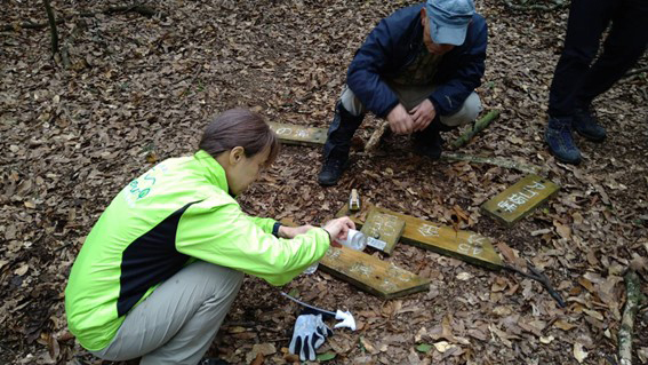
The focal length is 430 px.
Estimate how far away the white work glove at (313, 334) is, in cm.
258.8
